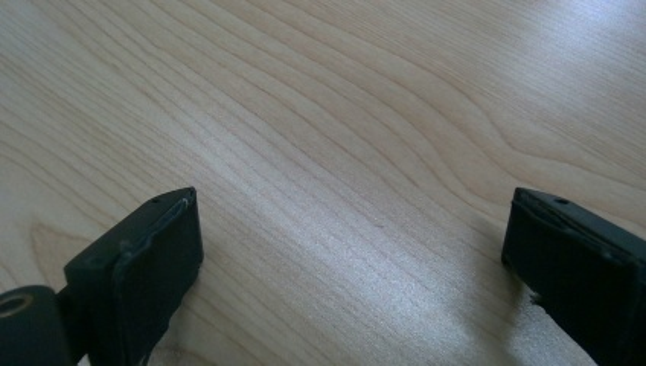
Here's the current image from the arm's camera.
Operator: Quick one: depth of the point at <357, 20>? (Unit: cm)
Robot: That's 14.8 centimetres.
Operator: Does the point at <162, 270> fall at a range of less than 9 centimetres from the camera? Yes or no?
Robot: Yes
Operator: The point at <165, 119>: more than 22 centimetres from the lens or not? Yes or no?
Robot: No
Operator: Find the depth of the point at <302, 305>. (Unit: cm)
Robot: It's about 9.3 centimetres away.
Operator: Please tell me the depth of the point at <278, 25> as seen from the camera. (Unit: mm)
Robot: Estimated at 147 millimetres.
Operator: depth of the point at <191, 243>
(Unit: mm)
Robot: Around 79 millimetres.
